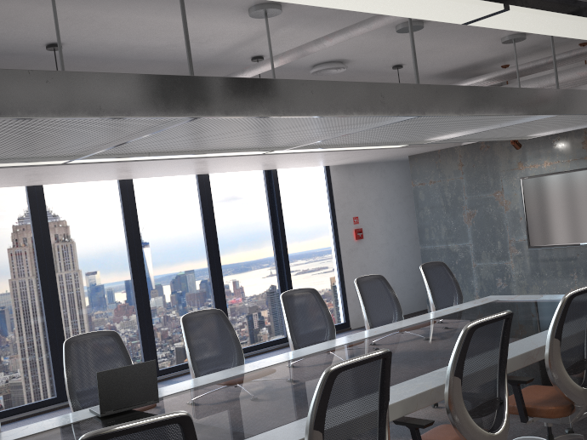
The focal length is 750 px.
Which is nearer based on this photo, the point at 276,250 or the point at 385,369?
the point at 385,369

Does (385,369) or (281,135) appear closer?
(385,369)

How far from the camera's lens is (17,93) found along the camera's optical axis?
9.86 feet

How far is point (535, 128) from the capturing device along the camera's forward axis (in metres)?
6.86

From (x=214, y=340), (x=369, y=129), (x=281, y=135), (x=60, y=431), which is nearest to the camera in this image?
(x=60, y=431)

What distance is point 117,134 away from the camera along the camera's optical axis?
3.92m

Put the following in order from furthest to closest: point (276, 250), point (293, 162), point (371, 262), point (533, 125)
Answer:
point (371, 262)
point (276, 250)
point (293, 162)
point (533, 125)

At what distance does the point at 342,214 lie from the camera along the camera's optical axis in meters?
11.7

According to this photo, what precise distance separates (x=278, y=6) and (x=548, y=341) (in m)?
3.03

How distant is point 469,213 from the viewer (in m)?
10.8

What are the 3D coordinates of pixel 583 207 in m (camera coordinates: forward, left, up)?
(9.29, -3.60, 0.16)

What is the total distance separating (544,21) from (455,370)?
5.53ft

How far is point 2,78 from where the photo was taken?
297cm

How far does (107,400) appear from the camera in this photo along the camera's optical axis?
14.7 ft

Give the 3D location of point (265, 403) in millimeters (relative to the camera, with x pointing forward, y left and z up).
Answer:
(4280, 158, -1050)

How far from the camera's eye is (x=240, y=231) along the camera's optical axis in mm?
10543

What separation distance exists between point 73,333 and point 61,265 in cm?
80

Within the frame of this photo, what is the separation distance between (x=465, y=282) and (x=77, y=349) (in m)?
6.92

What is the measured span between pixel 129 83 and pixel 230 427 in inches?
70.3

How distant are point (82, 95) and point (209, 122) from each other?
2.74 ft

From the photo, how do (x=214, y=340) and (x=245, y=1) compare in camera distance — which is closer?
(x=245, y=1)

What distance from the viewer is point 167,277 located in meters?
9.73

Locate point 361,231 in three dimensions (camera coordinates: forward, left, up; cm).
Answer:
(1189, -108, -19)
